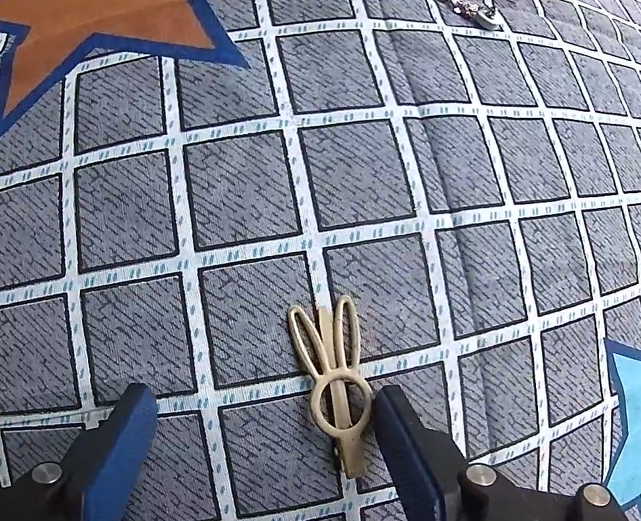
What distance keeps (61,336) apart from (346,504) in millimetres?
109

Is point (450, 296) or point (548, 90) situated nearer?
point (450, 296)

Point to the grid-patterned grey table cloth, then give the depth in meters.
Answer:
[232,199], 0.133 meters

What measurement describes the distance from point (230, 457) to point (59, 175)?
11.3 centimetres

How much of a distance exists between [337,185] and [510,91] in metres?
0.100

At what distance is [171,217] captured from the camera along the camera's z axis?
129 mm

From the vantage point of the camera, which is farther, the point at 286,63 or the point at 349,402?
the point at 286,63

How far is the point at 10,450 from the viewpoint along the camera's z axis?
0.103 metres

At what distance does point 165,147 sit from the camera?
13.3 centimetres

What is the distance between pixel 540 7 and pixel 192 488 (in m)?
0.288

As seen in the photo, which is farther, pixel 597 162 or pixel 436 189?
pixel 597 162

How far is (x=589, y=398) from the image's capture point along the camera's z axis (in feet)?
0.469

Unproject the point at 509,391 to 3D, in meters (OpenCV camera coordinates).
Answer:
(0.071, 0.046, 0.137)

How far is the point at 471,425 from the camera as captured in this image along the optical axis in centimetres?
13.2

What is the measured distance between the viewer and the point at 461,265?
0.471 ft

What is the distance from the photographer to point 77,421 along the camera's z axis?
0.363 feet

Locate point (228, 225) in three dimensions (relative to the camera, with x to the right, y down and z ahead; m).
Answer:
(-0.029, -0.011, 0.131)

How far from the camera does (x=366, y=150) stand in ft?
0.473
